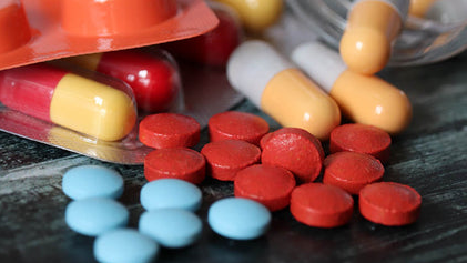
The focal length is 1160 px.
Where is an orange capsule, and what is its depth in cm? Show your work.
Position in the image: (355, 89)
Opposite edges: (294, 49), (407, 124)
Span in pixels = sqrt((407 - 294)**2 + (124 - 49)**2) = 136 px
Real span ~ 1.9 cm
Distance from the camera = focal length * real span / span in pixels = 1160 * 1.9 / 136 = 16.2 cm
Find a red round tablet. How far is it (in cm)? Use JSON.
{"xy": [389, 203], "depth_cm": 13.8}
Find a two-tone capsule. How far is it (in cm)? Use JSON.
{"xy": [69, 100], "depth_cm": 15.5}
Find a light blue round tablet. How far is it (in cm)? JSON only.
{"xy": [125, 250], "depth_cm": 13.0}
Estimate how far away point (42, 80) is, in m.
0.158
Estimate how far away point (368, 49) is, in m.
0.157
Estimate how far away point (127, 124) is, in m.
0.154
